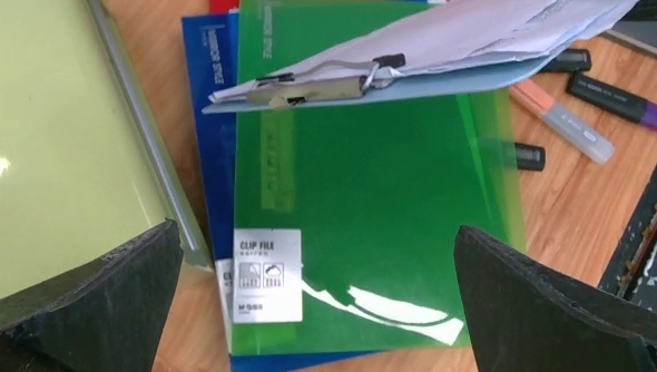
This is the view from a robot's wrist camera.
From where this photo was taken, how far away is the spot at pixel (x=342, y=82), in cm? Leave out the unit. 19.0
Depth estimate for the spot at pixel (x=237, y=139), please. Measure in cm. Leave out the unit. 39.6
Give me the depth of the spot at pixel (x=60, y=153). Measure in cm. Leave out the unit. 24.6
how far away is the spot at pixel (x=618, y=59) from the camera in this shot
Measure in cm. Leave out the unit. 49.2
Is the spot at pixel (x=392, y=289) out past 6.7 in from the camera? yes
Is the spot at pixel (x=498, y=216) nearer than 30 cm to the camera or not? no
